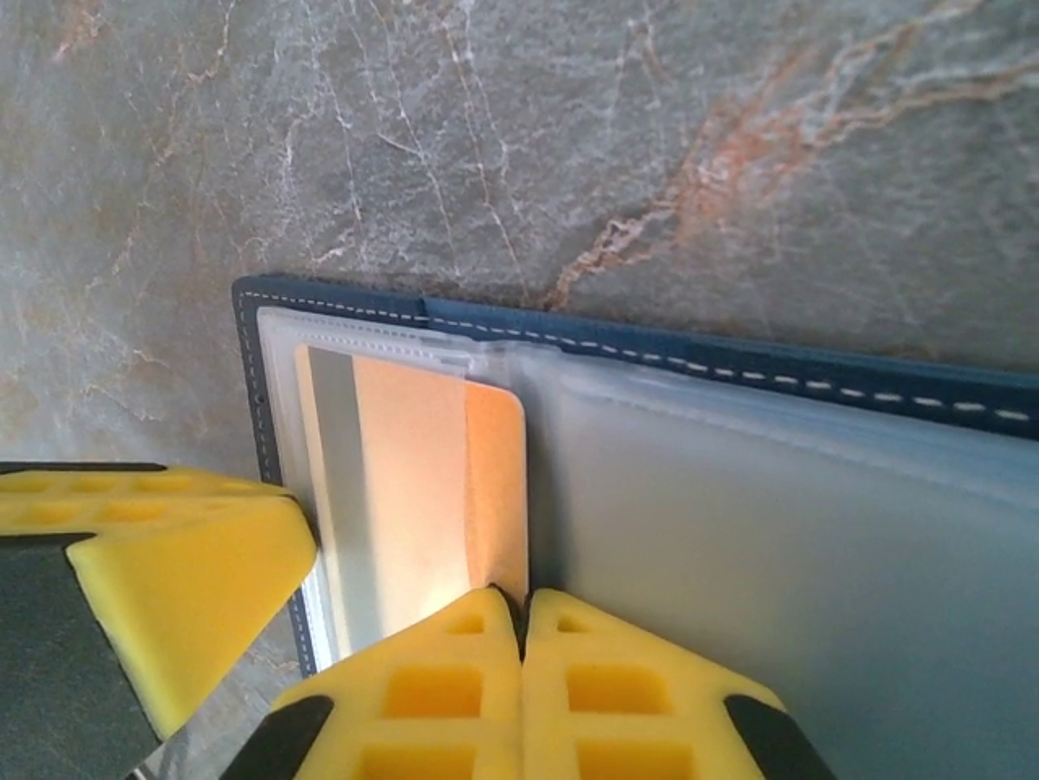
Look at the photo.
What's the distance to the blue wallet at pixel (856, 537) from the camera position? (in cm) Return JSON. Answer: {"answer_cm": 6.1}
